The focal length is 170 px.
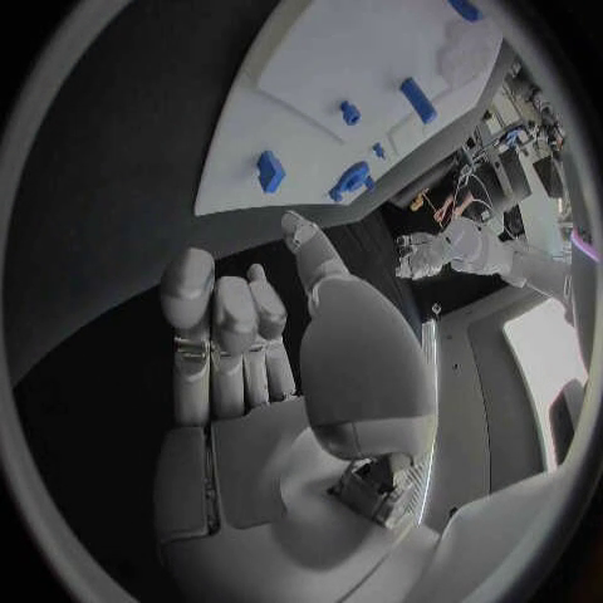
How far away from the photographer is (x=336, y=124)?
12.2 centimetres

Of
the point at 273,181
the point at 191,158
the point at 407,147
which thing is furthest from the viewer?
the point at 407,147

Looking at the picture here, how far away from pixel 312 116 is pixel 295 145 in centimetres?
4.0

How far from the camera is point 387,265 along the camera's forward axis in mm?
1855

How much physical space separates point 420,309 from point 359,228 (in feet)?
6.148

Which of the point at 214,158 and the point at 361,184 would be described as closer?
the point at 214,158

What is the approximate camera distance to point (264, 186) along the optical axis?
0.445ft

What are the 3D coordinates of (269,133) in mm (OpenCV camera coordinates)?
(-23, -109, 112)

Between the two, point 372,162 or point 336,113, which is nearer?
point 336,113

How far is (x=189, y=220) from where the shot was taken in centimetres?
15.3

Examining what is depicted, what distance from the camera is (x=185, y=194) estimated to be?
12.2 cm

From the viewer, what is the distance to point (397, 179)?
1.466 feet

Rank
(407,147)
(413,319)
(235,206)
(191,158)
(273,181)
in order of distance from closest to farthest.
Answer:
(191,158) < (273,181) < (235,206) < (407,147) < (413,319)

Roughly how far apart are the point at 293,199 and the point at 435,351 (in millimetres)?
2592

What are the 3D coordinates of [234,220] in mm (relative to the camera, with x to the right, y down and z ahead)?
(-86, -88, 214)

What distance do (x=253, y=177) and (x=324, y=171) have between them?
11.1 centimetres

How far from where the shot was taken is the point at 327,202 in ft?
1.044

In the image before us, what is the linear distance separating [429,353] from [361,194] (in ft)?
7.705

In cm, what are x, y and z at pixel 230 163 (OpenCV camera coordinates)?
(-5.6, -9.2, 11.9)

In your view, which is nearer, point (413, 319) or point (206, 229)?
point (206, 229)

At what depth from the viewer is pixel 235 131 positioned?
0.309ft

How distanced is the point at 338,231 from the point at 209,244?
1.186 metres

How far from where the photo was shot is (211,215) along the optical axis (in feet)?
0.570
